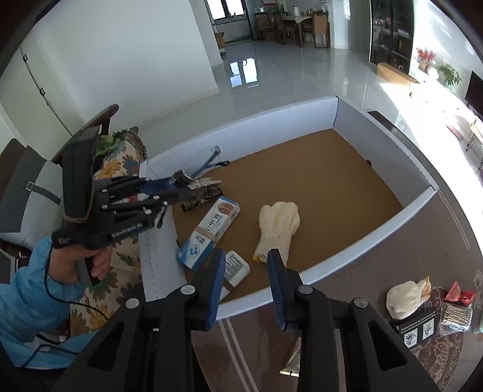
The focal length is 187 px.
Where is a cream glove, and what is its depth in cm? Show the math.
Location: (278, 229)
Endpoints: (260, 229), (294, 234)
Apparent size = sqrt((294 - 260)^2 + (234 - 229)^2) = 34 px
Physical size ≈ 5.4 cm
Depth = focal length * physical size / apparent size = 187 * 5.4 / 34 = 29.7 cm
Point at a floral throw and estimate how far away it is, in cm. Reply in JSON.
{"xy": [120, 169], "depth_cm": 71.0}
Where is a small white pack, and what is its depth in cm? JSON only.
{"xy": [236, 269], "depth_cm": 28.4}
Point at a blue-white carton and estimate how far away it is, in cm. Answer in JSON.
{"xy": [208, 232], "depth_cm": 31.5}
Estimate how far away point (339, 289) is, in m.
0.244
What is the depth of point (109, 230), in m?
0.145
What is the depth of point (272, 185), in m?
0.369
